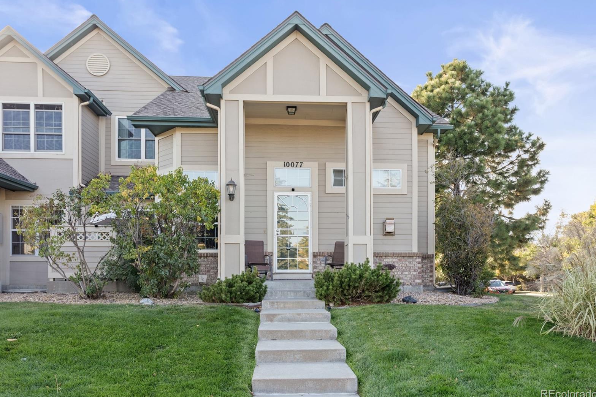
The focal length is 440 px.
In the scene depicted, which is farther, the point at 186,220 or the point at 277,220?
the point at 277,220

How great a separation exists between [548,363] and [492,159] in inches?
481

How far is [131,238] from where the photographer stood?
8647mm

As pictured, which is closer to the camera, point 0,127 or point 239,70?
point 239,70

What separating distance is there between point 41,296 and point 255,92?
249 inches

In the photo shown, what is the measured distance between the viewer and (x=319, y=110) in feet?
32.8

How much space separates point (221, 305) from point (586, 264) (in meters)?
5.64

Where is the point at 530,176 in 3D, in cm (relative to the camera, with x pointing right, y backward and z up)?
(808, -1532, 78)

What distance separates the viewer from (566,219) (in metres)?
6.99

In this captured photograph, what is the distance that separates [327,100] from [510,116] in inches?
388

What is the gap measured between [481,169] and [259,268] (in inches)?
320

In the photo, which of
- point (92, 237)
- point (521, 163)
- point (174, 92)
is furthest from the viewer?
point (521, 163)

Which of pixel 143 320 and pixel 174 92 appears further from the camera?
pixel 174 92

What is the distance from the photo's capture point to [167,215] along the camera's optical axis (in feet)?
27.9

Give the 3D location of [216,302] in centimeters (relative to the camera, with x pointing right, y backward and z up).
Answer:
(-152, -820, -194)

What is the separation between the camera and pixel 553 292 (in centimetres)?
608

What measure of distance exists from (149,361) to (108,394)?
2.78 ft

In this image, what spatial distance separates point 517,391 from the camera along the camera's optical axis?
14.4 ft

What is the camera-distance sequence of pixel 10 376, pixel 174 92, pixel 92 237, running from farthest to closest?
1. pixel 174 92
2. pixel 92 237
3. pixel 10 376

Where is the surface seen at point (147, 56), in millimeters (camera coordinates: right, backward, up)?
(-4626, -13587, 4362)

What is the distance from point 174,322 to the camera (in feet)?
21.6

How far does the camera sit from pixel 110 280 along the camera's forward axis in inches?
374

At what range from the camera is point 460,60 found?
55.6 feet
